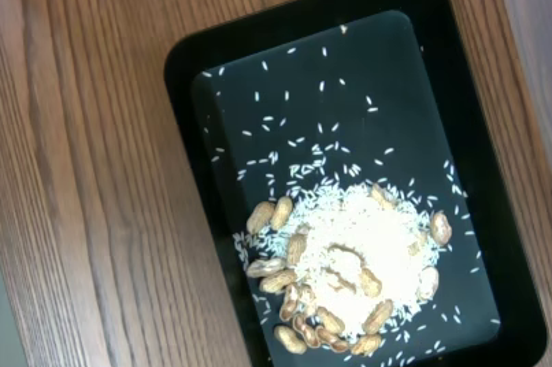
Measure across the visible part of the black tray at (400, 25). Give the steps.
True size ≈ 19.2 cm
Edges: (215, 244), (495, 160)
Apparent size = √((495 - 215)² + (244 - 160)²) = 292 px
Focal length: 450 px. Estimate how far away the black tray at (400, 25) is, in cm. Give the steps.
Distance from the camera = focal length · true size / apparent size = 450 · 19.2 / 292 = 29.6 cm
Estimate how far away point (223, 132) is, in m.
0.326
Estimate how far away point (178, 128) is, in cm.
30.6
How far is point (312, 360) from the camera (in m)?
0.327
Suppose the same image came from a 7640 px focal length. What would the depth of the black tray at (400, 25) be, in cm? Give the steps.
Distance from the camera = focal length · true size / apparent size = 7640 · 19.2 / 292 = 502.4 cm
